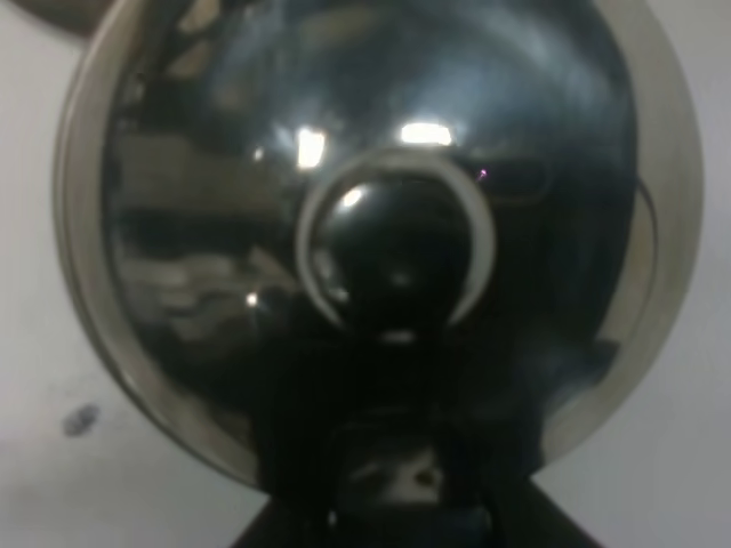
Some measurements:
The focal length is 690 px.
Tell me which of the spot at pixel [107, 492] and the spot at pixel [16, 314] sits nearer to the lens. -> the spot at pixel [16, 314]
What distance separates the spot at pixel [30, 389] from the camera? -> 0.213 meters
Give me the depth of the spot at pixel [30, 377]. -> 0.212 meters
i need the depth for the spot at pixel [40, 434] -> 0.218 meters
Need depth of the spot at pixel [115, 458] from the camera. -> 0.237 meters
